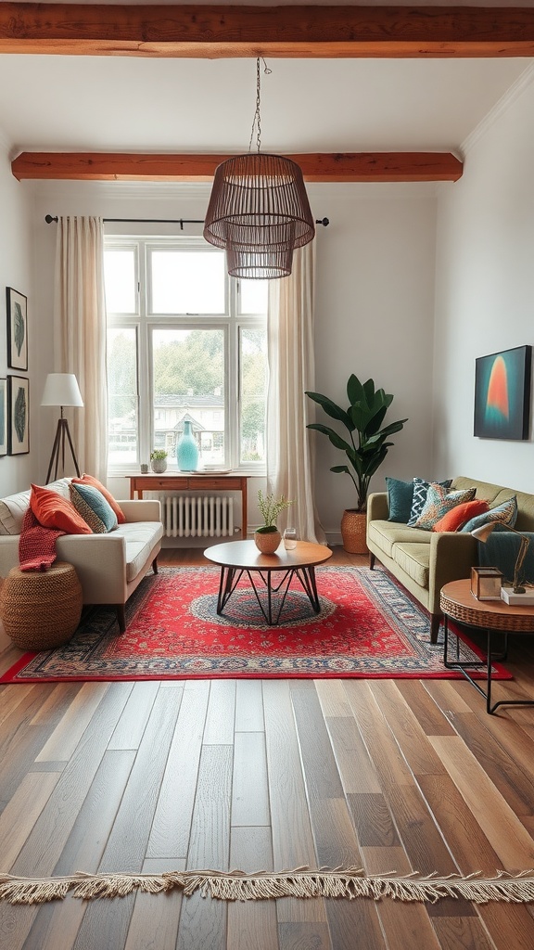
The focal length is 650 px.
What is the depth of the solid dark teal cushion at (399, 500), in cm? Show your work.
Endpoints: (399, 480), (395, 522)
Actual span ~ 33.2 cm
Apparent span = sqrt((399 - 395)**2 + (522 - 480)**2) = 42 px
Depth = focal length * actual span / apparent span = 650 * 33.2 / 42 = 513.8 cm
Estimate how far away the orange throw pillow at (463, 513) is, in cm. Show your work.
Endpoints: (436, 532), (484, 500)
Actual span ~ 34.3 cm
Apparent span = sqrt((484 - 436)**2 + (532 - 500)**2) = 58 px
Depth = focal length * actual span / apparent span = 650 * 34.3 / 58 = 384.4 cm
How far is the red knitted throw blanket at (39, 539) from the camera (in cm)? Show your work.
Endpoints: (31, 508), (20, 570)
Actual span ~ 33.3 cm
Apparent span = sqrt((31 - 20)**2 + (570 - 508)**2) = 63 px
Depth = focal length * actual span / apparent span = 650 * 33.3 / 63 = 343.6 cm
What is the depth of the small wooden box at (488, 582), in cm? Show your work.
Endpoints: (486, 567), (486, 601)
Actual span ~ 15.0 cm
Apparent span = 601 - 567 = 34 px
Depth = focal length * actual span / apparent span = 650 * 15.0 / 34 = 286.8 cm
